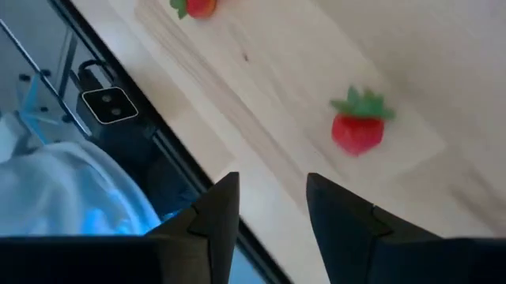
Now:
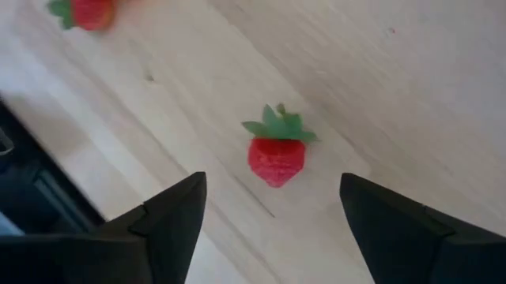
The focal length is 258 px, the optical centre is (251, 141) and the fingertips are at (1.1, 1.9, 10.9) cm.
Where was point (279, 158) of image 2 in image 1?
[361, 133]
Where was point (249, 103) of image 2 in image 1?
[334, 82]
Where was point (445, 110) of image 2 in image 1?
out of view
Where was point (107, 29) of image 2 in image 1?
[209, 17]
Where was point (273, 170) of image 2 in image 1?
[354, 143]
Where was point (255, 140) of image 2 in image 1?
[340, 116]
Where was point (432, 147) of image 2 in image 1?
out of view
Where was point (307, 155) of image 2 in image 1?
[385, 129]
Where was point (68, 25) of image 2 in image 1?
[181, 15]
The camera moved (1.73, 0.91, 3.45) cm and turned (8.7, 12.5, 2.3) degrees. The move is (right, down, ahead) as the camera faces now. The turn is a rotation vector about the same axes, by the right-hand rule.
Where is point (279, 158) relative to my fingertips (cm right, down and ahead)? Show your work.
In image 1: (361, 133)
Lens distortion: small
Without the rotation = (361, 133) rotated by (-8.7, -12.5, -2.3) degrees = (300, 169)
Shift in x = 300 - 279 = 21 px
Pixels from centre = 300 - 251 = 49 px
Depth = (focal length * move right - pixels from centre * move ahead) / shift = (258 * 1.73 - 49 * 3.45) / 21 = (446.34 - 169.05) / 21 = 277.29 / 21 = 13.2 cm
Right of the camera = (x - centre x) * depth / focal length = (279 - 251) * 13.2 / 258 = 1.4 cm
Down from the camera = (y - centre y) * depth / focal length = (158 - 141) * 13.2 / 258 = 0.9 cm
From the fingertips = (right, down, depth) - fingertips = (1.4, 0.9, 13.2) - (1.1, 1.9, 10.9) = (0.3, -1.0, 2.3) cm
If I closed now, would that point be between the fingertips? no
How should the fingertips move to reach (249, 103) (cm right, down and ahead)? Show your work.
In image 1: (334, 82)
Lens distortion: small
Without the rotation = (334, 82) rotated by (-8.7, -12.5, -2.3) degrees = (272, 122)
Shift in x = 272 - 249 = 23 px
Pixels from centre = 272 - 251 = 21 px
Depth = (focal length * move right - pixels from centre * move ahead) / shift = (258 * 1.73 - 21 * 3.45) / 23 = (446.34 - 72.45) / 23 = 373.89 / 23 = 16.3 cm
Right of the camera = (x - centre x) * depth / focal length = (249 - 251) * 16.3 / 258 = -0.1 cm
Down from the camera = (y - centre y) * depth / focal length = (103 - 141) * 16.3 / 258 = -2.4 cm
From the fingertips = (right, down, depth) - fingertips = (-0.1, -2.4, 16.3) - (1.1, 1.9, 10.9) = (-1.2, -4.3, 5.4) cm
If I closed now, would that point be between the fingertips? no
